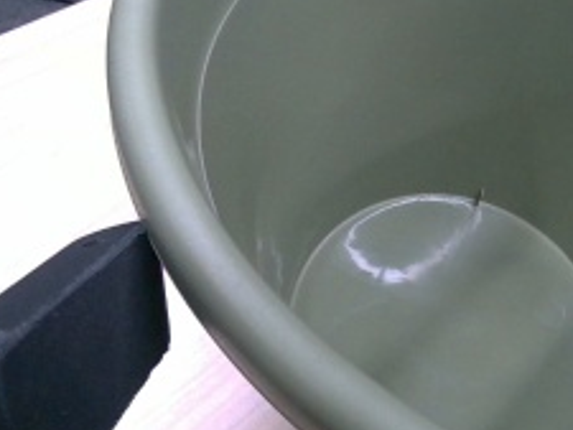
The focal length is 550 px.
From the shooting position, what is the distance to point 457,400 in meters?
0.191

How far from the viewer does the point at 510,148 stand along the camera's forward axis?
20.5cm

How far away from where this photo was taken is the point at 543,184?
0.206 metres

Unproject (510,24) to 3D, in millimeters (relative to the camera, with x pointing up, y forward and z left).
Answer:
(68, 184, -79)

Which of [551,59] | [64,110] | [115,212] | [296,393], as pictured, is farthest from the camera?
[64,110]

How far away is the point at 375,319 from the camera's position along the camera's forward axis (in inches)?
8.06

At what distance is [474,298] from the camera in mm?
204

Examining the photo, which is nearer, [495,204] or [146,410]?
[495,204]

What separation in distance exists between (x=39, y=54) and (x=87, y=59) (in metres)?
0.032

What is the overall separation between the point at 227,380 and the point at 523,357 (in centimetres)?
13.8

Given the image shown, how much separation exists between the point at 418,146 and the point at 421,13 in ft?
0.162

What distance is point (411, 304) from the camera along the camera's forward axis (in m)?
0.206

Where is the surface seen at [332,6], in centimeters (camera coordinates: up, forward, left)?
(6.6, 17.2, -1.5)

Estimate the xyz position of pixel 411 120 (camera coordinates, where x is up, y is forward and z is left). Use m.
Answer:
(0.035, 0.201, -0.047)

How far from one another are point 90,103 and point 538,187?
0.914ft

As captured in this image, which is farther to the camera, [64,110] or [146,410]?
[64,110]

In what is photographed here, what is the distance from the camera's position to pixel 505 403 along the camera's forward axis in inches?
7.40

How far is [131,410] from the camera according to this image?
265 millimetres

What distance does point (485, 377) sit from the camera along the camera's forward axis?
19.3 centimetres

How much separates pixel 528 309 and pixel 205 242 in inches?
6.40

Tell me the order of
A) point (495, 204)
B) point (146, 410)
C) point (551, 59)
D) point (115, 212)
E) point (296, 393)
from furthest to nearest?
1. point (115, 212)
2. point (146, 410)
3. point (495, 204)
4. point (551, 59)
5. point (296, 393)

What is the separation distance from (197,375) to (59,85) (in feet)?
0.706

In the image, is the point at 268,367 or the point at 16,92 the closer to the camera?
the point at 268,367
